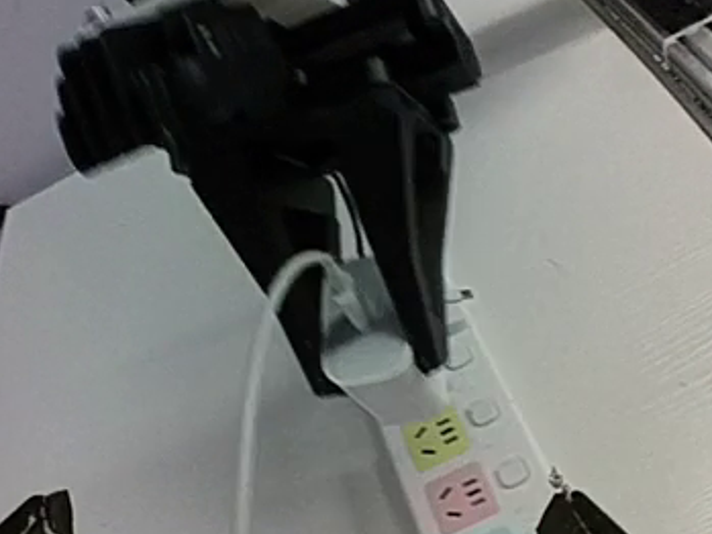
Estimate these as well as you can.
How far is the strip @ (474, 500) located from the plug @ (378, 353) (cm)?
19.9

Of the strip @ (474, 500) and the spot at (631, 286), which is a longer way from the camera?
spot at (631, 286)

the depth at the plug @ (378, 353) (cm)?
20.0

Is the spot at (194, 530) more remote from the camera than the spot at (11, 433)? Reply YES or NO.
NO

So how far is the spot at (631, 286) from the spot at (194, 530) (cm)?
33.3

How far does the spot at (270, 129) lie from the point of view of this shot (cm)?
19.0

